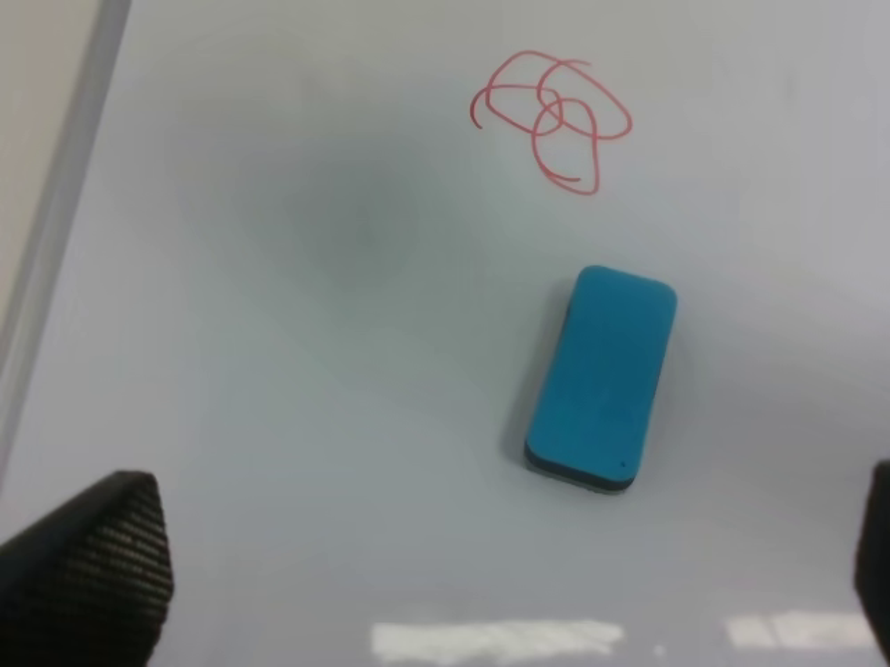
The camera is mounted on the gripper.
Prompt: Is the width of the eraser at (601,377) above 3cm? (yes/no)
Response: yes

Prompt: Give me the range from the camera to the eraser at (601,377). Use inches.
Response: 15.7in

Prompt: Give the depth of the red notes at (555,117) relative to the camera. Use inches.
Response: 19.1in

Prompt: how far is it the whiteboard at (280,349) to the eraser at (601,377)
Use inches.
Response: 6.1in

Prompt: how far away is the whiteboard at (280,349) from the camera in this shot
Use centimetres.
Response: 41.3cm

